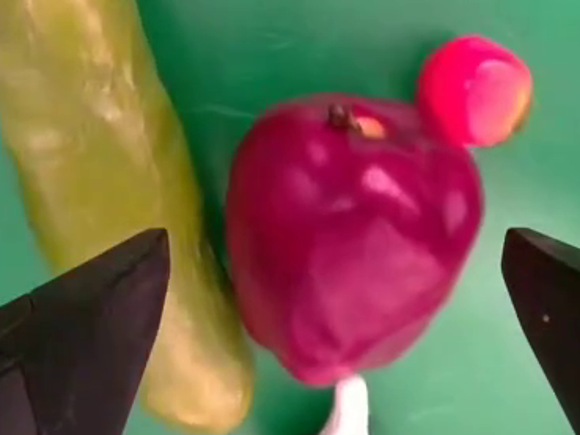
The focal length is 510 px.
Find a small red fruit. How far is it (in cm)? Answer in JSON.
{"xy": [473, 90], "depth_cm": 14.5}
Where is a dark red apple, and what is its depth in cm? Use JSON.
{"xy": [349, 236], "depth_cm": 11.5}
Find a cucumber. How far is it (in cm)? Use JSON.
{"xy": [107, 140], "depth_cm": 12.6}
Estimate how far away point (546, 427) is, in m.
0.23
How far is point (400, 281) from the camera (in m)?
0.12
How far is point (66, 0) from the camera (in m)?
0.12
